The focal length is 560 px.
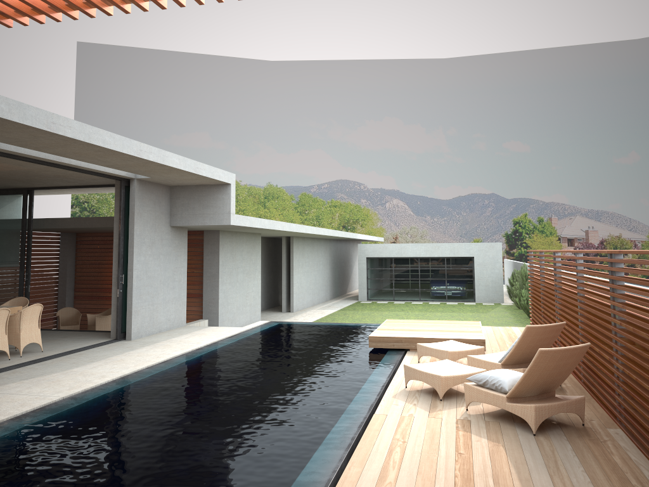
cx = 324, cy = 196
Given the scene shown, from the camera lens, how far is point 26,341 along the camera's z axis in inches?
374

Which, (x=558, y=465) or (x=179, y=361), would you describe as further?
(x=179, y=361)

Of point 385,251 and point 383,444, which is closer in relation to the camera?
point 383,444

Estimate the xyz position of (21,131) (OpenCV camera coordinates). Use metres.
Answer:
(-3.79, -0.81, 7.02)

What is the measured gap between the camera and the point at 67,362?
902 cm

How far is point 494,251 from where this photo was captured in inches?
1028

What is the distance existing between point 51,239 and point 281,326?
7.94m

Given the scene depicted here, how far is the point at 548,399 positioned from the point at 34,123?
260 inches

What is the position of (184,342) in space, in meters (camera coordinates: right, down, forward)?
(-2.72, 2.84, 10.90)

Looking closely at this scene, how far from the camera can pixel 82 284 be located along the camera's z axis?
1670 cm

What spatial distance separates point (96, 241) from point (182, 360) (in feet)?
29.2

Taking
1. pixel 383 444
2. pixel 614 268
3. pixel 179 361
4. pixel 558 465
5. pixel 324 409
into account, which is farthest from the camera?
pixel 179 361

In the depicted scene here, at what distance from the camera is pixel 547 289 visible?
994 cm

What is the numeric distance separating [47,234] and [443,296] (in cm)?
1755

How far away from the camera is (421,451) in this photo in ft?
16.2

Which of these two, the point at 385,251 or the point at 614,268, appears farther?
the point at 385,251

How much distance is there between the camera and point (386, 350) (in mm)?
9885

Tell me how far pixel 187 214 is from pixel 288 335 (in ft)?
11.7

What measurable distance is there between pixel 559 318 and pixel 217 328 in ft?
24.5

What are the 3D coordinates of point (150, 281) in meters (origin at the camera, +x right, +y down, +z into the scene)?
(-3.71, 1.82, 11.95)

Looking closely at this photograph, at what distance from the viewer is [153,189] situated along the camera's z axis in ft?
39.9

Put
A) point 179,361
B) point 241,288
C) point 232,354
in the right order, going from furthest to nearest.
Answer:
point 241,288
point 232,354
point 179,361

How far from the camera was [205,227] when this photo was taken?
1400 centimetres
